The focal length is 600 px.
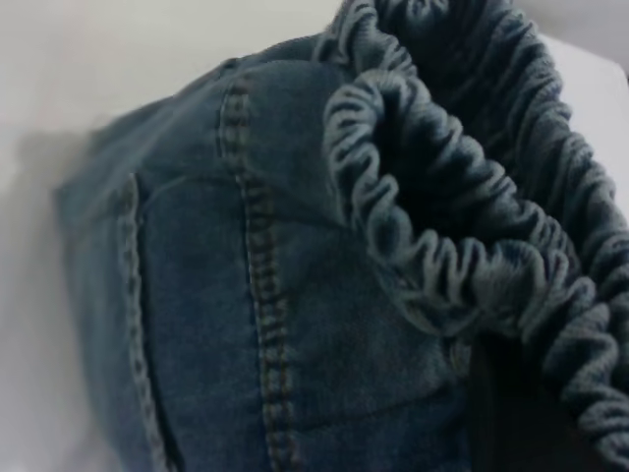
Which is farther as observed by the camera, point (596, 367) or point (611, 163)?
point (611, 163)

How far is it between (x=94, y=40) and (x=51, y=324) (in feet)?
0.540

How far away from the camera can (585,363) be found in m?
0.112

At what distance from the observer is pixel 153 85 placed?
37.2cm

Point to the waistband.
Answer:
(442,226)

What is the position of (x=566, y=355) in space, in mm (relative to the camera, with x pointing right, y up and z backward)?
(47, -22, -116)

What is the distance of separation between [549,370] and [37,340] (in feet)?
0.867

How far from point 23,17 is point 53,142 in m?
0.070

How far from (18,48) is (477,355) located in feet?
1.005

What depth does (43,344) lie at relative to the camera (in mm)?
305

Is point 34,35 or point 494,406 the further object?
point 34,35

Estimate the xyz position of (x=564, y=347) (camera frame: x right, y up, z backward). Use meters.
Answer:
(0.047, -0.020, -0.117)

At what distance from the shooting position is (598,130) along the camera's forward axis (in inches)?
29.07

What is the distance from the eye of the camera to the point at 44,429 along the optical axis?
298mm

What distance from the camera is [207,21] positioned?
40.6cm

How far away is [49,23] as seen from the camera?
1.106ft

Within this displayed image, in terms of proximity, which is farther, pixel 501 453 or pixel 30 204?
pixel 30 204

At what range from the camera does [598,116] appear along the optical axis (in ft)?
2.447
